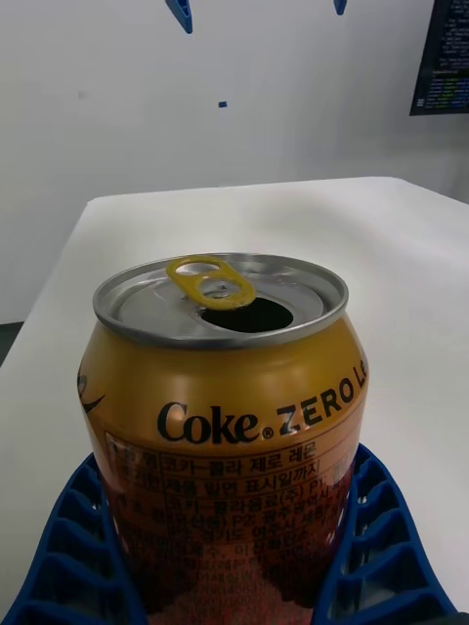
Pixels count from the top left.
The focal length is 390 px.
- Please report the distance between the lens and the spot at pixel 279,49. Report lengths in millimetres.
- Roughly 1346 millimetres from the viewpoint.
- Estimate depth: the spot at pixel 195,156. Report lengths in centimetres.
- 150.3 centimetres from the camera.
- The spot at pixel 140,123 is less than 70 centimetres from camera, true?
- no
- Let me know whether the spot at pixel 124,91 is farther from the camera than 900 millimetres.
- yes
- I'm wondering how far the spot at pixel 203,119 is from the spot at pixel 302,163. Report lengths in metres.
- The distance is about 0.433 metres.
